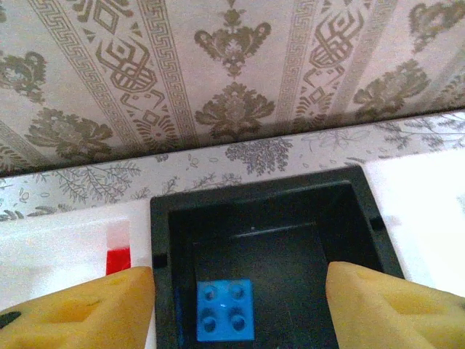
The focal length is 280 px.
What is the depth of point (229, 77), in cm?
20.8
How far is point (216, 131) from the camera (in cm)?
26.5
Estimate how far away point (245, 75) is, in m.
0.210
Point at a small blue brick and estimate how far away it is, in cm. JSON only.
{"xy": [225, 309], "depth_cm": 16.2}
